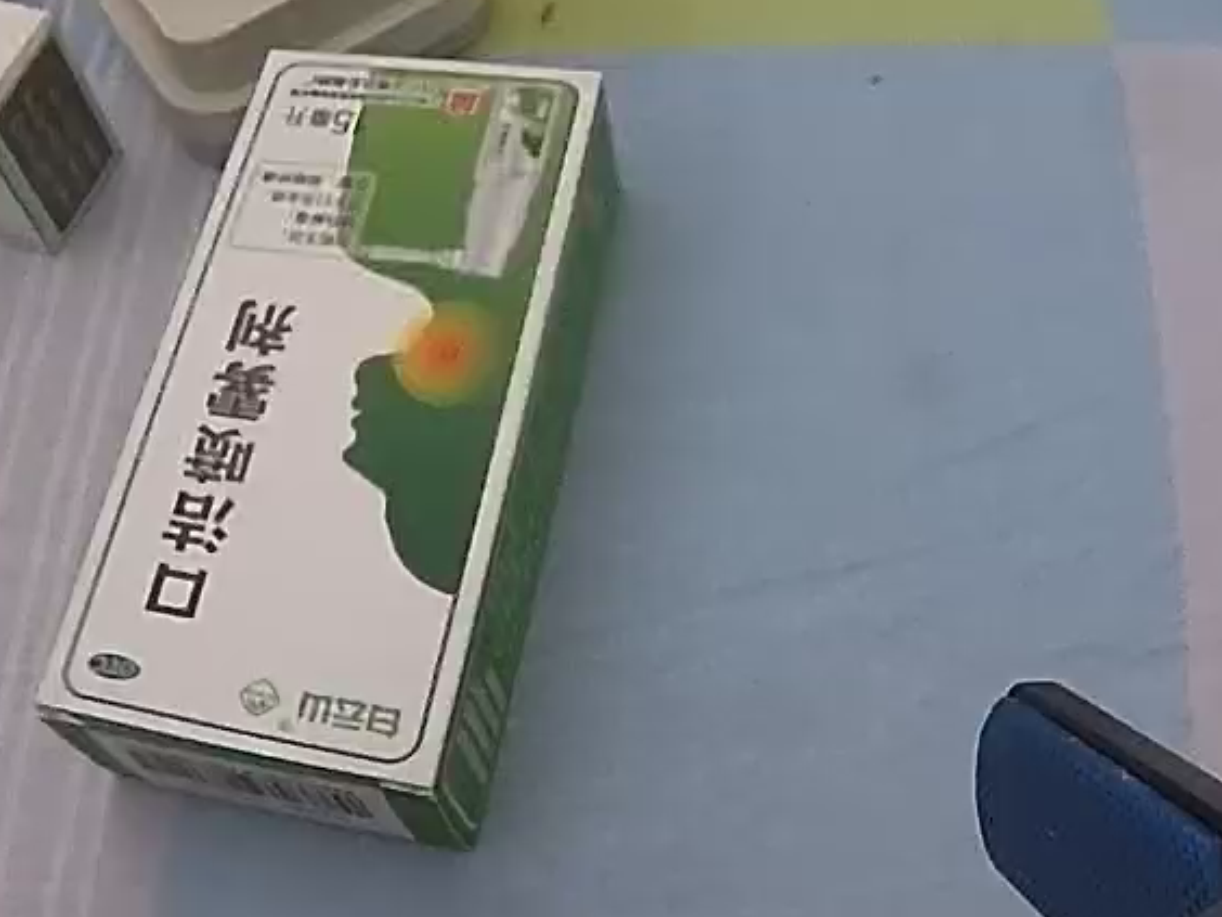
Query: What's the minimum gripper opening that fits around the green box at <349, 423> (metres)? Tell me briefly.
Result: roughly 0.062m
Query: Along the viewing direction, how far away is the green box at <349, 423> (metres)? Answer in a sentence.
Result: It's about 0.225m away.
